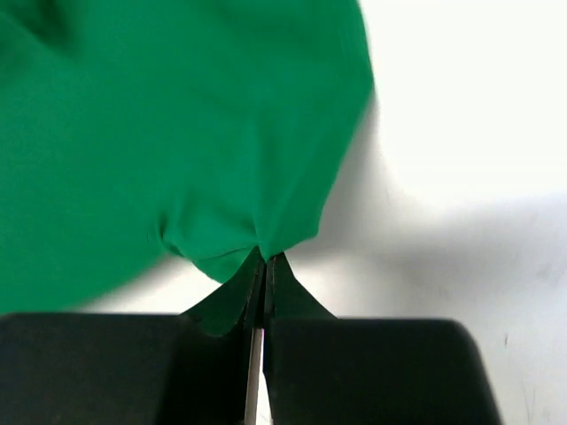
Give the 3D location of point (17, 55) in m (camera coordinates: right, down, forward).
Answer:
(-0.250, -0.152, 0.322)

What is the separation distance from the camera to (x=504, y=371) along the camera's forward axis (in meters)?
0.251

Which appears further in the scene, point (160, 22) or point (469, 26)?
point (160, 22)

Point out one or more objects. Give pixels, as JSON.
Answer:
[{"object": "shirt", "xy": [266, 248]}]

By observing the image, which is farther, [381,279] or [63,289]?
[63,289]

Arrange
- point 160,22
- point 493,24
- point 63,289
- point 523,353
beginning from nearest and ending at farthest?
point 493,24 < point 523,353 < point 160,22 < point 63,289

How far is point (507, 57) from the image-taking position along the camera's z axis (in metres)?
0.223

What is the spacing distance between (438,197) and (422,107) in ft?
0.210

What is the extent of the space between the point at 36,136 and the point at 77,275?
5.50 inches

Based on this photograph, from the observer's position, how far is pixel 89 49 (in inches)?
11.95

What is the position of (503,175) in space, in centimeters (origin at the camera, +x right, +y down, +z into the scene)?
(14.9, -2.9, 23.3)

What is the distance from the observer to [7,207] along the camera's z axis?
0.351 metres

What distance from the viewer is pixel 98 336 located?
0.107 feet

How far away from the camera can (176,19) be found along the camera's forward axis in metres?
0.277

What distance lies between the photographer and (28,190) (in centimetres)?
34.0

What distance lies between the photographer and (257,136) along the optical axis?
25.8 centimetres

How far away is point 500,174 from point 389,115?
85mm

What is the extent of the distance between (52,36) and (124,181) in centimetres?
14.9
